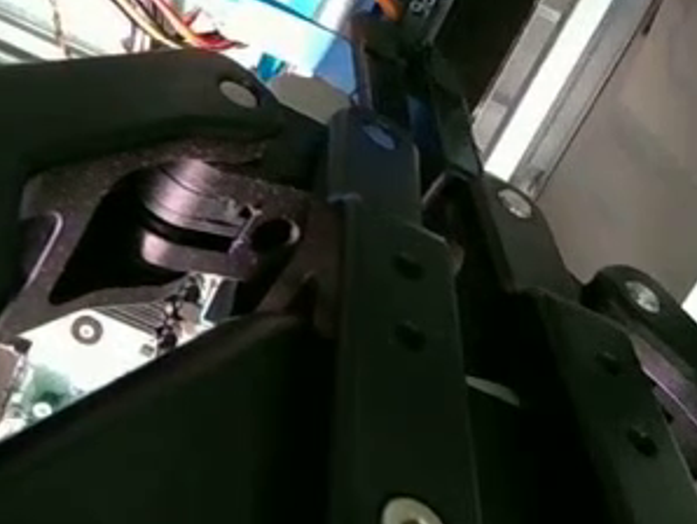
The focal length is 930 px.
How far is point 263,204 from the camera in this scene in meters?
0.112

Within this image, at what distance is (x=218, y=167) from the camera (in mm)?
107

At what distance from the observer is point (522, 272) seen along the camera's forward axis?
4.52 inches

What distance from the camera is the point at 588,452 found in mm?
84

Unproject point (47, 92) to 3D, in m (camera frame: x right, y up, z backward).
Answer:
(-0.031, 0.018, -0.094)

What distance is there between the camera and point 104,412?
74 mm

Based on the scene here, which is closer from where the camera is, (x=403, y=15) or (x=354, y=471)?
(x=354, y=471)

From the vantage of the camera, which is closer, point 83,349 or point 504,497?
point 504,497

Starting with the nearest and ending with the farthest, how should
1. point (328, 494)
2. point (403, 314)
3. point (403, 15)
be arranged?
point (328, 494)
point (403, 314)
point (403, 15)

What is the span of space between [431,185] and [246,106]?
0.106 ft

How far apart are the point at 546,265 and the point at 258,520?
60 millimetres

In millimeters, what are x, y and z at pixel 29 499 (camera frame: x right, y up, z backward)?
(-22, -16, -65)

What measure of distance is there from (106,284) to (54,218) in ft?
0.046

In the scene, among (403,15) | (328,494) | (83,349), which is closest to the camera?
(328,494)

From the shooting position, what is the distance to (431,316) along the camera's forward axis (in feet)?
0.297

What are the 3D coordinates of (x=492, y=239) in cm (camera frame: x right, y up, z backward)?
(1.8, 0.3, -11.8)

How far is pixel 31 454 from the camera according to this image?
0.223 feet

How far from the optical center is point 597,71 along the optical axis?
0.311 metres

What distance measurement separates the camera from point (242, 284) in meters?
0.116

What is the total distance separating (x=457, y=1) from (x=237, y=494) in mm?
105

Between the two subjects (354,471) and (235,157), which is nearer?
(354,471)

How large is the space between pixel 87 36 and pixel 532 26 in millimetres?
194

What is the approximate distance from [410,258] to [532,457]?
23 mm
